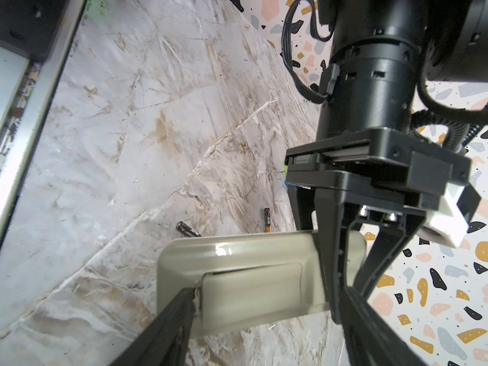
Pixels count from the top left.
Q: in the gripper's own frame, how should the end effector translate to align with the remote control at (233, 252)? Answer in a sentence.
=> Move the gripper 0.7in left and 0.3in up.
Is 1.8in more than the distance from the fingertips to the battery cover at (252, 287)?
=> yes
